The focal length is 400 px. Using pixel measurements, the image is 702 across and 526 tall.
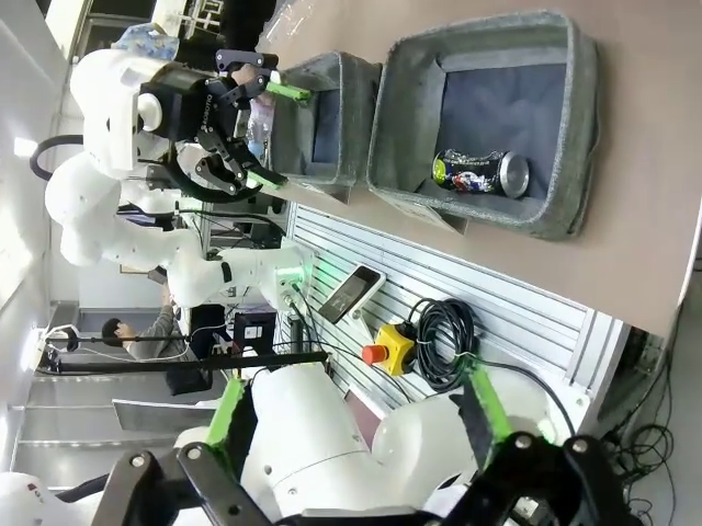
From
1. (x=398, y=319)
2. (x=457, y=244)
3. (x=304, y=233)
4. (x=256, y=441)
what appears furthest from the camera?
(x=304, y=233)

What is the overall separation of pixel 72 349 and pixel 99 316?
146.73 inches

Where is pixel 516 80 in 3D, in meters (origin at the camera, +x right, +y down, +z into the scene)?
(0.200, -0.231, 0.408)

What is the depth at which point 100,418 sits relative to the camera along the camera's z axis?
3.15 metres

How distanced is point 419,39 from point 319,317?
79.1cm

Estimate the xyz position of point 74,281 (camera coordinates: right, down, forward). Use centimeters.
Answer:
(-413.3, 13.7, 489.1)

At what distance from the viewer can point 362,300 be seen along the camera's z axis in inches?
32.98

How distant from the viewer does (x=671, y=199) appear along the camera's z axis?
273 mm

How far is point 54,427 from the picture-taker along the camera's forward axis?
273.5 cm

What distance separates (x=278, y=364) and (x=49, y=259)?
18.798 feet

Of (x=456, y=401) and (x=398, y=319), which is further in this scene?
(x=398, y=319)

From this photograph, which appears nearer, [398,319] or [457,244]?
[457,244]

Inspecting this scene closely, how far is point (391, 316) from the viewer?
836 mm

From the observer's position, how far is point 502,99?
1.412 feet

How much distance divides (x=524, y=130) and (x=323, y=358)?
24.65 inches

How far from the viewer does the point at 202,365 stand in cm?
70.6

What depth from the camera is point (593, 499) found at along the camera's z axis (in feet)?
0.23

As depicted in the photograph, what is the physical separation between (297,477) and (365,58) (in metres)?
0.70

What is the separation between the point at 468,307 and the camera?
656mm

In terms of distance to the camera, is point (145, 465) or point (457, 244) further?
point (457, 244)

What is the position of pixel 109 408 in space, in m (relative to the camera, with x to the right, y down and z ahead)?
(-2.461, 1.392, 3.332)

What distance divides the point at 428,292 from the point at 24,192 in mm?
4627

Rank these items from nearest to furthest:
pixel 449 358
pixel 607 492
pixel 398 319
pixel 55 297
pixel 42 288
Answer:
pixel 607 492
pixel 449 358
pixel 398 319
pixel 42 288
pixel 55 297
